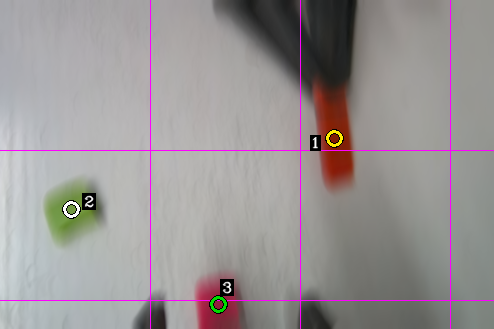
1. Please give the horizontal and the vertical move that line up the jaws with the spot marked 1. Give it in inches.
right by 2.2 inches, then up by 0.6 inches
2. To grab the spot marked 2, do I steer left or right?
left
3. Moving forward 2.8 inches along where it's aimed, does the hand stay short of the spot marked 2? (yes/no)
no
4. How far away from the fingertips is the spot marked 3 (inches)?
1.7 inches
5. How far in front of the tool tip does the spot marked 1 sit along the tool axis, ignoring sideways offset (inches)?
3.5 inches
